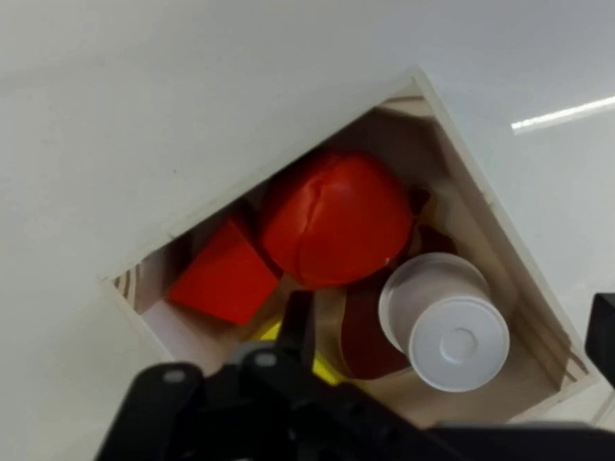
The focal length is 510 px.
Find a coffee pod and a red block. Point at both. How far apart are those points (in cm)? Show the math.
Coffee pod: pixel (457, 343), depth ≈ 18.2 cm
Red block: pixel (225, 275), depth ≈ 19.2 cm
Offset in the image plane ≈ 8.9 cm
Depth offset = 19.2 - 18.2 = 1.0 cm
Straight-line distance = sqrt(offset in the image plane^2 + depth offset^2) = sqrt(8.9^2 + 1.0^2) = 9.0 cm
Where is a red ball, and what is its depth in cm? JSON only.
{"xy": [339, 222], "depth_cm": 18.2}
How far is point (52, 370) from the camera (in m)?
0.25
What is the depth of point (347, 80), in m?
0.22
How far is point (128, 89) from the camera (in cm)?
22.0
